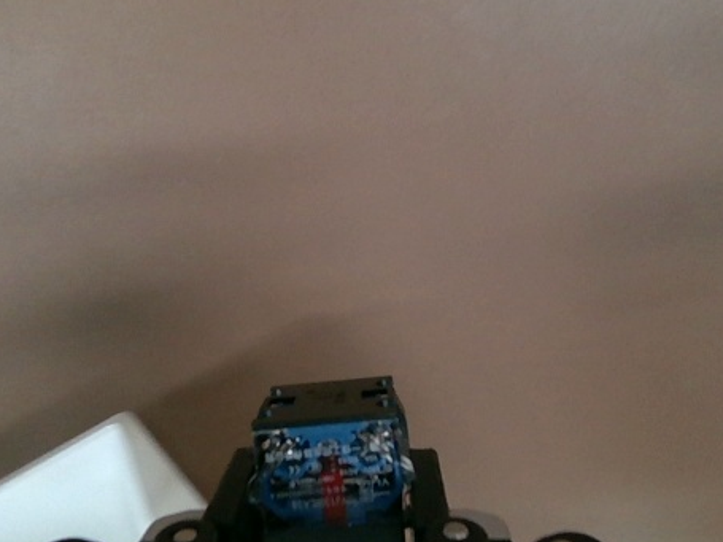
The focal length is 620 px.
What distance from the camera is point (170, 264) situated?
42.9 cm

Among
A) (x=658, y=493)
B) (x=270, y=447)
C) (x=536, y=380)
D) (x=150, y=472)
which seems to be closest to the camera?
(x=270, y=447)

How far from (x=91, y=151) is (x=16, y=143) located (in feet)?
0.160

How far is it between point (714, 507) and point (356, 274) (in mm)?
349

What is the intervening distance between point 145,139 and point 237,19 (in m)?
0.097

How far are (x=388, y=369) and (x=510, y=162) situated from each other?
0.171 m

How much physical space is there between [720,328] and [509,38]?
25.9 centimetres

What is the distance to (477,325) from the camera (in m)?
0.441

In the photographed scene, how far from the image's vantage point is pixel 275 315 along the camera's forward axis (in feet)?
1.445

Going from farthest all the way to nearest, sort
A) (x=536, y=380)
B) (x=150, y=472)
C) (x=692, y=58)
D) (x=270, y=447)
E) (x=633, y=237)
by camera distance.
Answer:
(x=536, y=380)
(x=633, y=237)
(x=692, y=58)
(x=150, y=472)
(x=270, y=447)

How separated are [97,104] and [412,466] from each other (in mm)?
343

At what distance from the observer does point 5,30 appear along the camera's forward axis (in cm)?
38.0

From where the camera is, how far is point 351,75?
387mm

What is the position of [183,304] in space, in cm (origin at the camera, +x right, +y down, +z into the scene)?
(-12.6, 2.3, 43.8)

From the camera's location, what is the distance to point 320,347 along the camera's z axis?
1.469 feet

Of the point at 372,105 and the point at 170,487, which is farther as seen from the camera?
the point at 372,105

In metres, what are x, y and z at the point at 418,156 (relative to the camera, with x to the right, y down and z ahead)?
(0.038, -0.075, 0.404)

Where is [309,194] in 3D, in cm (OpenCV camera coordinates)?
(-3.5, -5.1, 41.3)

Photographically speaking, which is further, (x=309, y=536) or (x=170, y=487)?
(x=170, y=487)

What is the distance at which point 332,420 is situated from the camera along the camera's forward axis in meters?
0.138

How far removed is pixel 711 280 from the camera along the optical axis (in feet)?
1.404

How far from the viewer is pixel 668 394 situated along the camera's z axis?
458 millimetres

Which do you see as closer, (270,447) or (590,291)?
(270,447)
